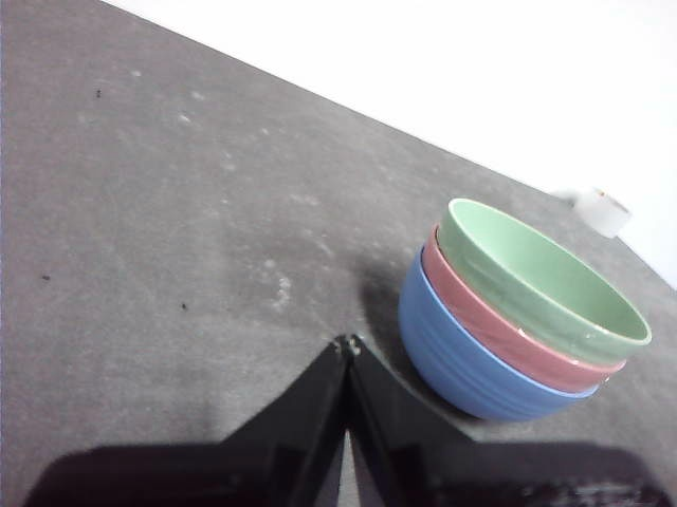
(1) Should the hand be moved left or right to match up with the green bowl at (574, 319)?
Solution: right
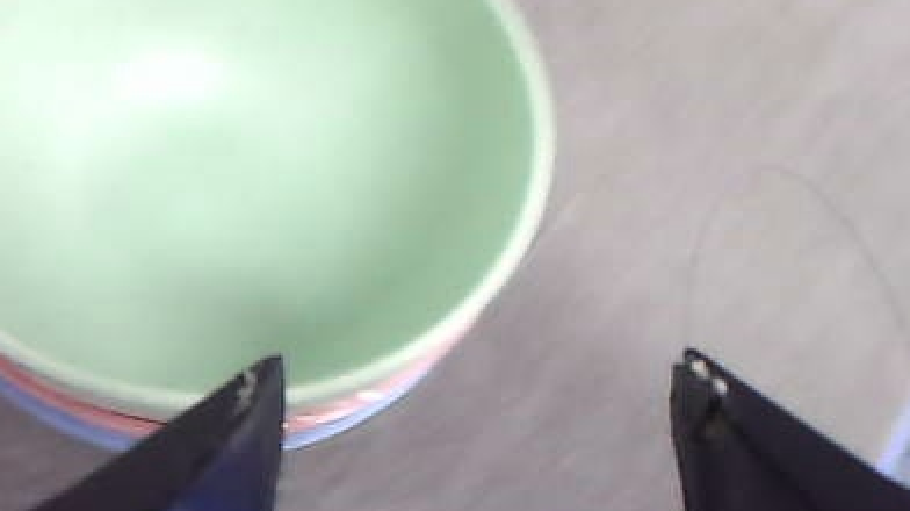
(2) Should the hand be moved left or right to match up with the green bowl at (203, 114)?
Solution: left
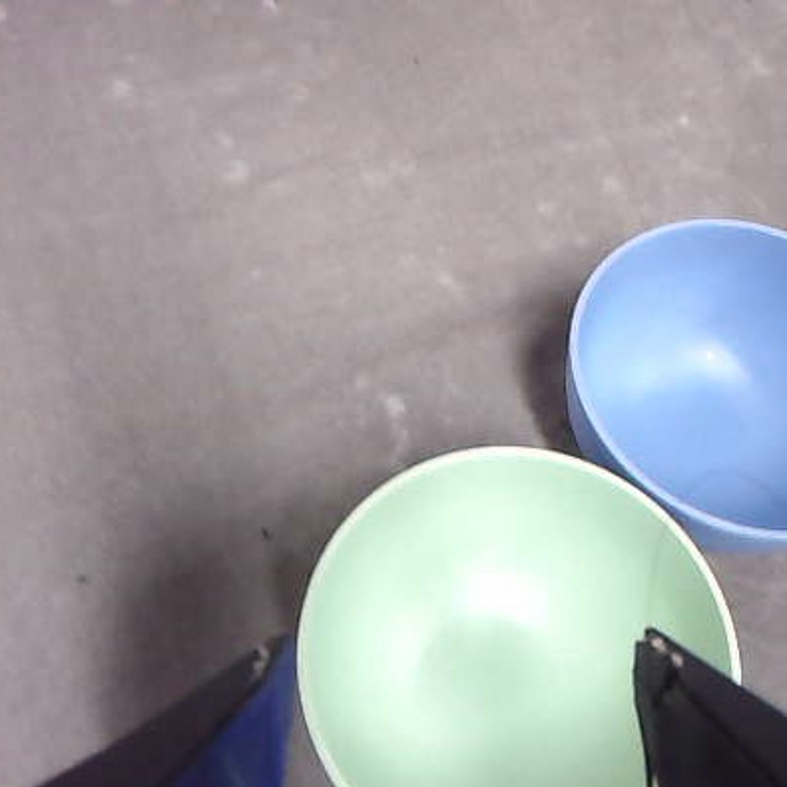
(3) Should the hand be moved left or right to match up with the blue bowl at (746, 379)?
Solution: right
